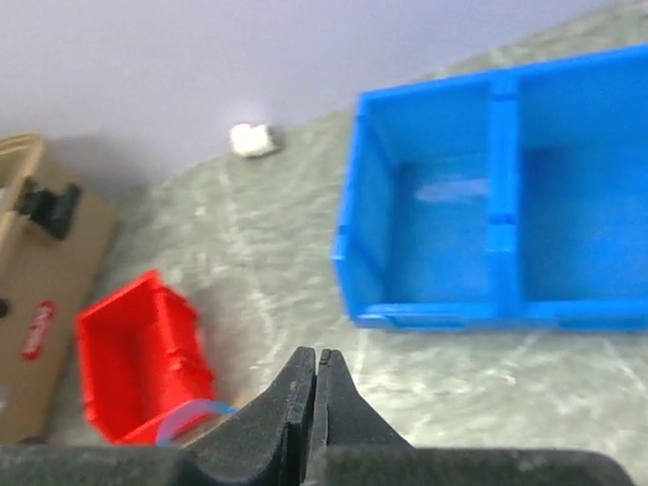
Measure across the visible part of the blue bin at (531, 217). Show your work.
Physical size ≈ 24.9 cm
Opposite edges: (500, 70), (539, 327)
Size in the image = sqrt((539 - 500)^2 + (327 - 70)^2) = 260 px
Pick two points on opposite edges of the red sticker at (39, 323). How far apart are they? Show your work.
Physical size ≈ 7.6 cm
Opposite edges: (27, 358), (49, 300)
Size in the image = sqrt((49 - 27)^2 + (358 - 300)^2) = 62 px
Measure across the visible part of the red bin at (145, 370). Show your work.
Physical size ≈ 14.0 cm
Opposite edges: (85, 397), (197, 329)
Size in the image = sqrt((197 - 85)^2 + (397 - 329)^2) = 131 px
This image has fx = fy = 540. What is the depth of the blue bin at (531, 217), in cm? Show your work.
Depth = focal length * physical size / size in the image = 540 * 24.9 / 260 = 51.7 cm
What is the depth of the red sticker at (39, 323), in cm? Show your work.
Depth = focal length * physical size / size in the image = 540 * 7.6 / 62 = 66.2 cm
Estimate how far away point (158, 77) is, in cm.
67.6
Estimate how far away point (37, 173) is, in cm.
64.4
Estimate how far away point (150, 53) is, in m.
0.647
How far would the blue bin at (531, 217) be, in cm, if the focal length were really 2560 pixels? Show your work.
Depth = focal length * physical size / size in the image = 2560 * 24.9 / 260 = 245.2 cm
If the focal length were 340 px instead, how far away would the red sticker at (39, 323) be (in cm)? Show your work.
Depth = focal length * physical size / size in the image = 340 * 7.6 / 62 = 41.7 cm
